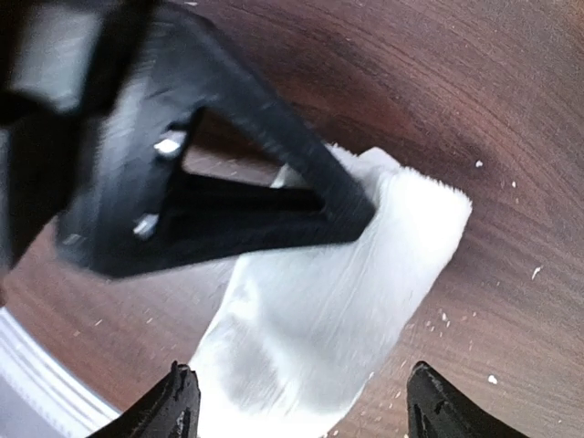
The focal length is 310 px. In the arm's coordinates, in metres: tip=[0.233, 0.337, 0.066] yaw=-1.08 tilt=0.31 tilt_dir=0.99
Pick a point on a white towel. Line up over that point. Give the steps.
White towel: at (345, 294)
Spot straight below the gripper: (318, 314)
Error right in the picture ~ 0.013 m
Error up in the picture ~ 0.026 m
Picture right, in the arm's axes = (cos(yaw), sin(yaw)) = (cos(-1.08), sin(-1.08)) = (0.471, -0.882)
Picture up, in the arm's axes = (-sin(yaw), cos(yaw)) = (0.882, 0.471)
Move = error right * picture right + error up * picture up = 0.013 * (0.471, -0.882) + 0.026 * (0.882, 0.471) = (0.029, 0.001) m
Goal = tip + move = (0.233, 0.337) + (0.029, 0.001) = (0.262, 0.338) m
Distance to move = sqrt(0.029**2 + 0.001**2) = 0.029 m
Lined up already (within 0.02 m)? 0.029 >= 0.02, so no
